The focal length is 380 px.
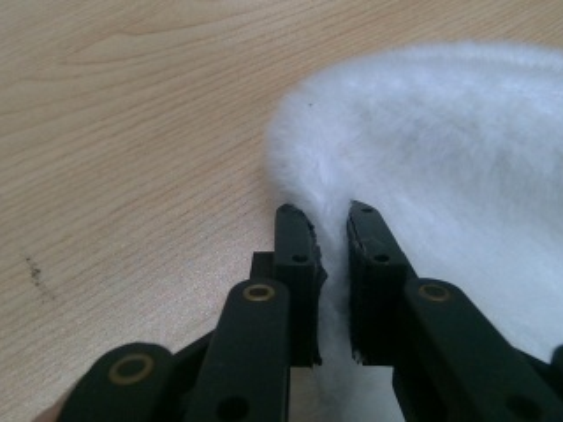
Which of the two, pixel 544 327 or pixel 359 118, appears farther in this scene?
pixel 359 118

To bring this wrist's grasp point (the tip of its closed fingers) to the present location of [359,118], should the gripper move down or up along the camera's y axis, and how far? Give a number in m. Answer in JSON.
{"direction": "up", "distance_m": 0.035}

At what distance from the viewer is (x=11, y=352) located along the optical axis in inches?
4.26

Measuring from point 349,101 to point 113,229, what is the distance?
0.083m

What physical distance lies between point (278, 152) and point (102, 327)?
7.4cm

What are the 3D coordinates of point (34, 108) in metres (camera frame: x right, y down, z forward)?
(-0.085, -0.036, 0.132)

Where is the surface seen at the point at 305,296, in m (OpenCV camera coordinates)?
(0.005, 0.017, 0.075)

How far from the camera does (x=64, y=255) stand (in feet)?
0.384

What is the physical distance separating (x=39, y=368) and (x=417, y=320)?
0.104 metres

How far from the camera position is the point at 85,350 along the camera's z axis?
0.358 ft

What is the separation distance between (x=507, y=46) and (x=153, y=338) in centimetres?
16.5

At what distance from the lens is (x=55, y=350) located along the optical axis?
0.109 meters

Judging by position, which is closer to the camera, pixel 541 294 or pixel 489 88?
pixel 541 294

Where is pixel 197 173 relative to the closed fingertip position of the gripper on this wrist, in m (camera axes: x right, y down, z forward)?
(-0.038, -0.020, 0.013)

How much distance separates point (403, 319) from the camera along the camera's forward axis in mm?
70

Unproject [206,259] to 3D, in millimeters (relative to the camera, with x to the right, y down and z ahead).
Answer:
(-23, 15, 118)

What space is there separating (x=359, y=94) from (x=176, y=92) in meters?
0.064

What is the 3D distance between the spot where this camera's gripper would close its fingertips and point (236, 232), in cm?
2.6

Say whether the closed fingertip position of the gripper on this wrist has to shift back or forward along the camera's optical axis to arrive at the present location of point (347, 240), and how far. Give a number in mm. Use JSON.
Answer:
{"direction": "back", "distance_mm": 26}

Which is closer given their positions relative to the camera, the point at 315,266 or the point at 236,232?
the point at 315,266

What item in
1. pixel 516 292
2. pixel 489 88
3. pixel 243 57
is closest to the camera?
pixel 516 292

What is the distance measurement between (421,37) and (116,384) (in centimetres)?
15.2

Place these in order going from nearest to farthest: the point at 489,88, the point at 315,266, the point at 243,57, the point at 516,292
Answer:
the point at 315,266 < the point at 516,292 < the point at 489,88 < the point at 243,57

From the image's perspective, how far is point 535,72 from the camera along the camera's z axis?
126 millimetres

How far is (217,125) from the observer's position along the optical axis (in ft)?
0.434

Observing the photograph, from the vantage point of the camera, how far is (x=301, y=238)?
0.082 m

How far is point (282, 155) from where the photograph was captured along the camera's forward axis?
113 mm
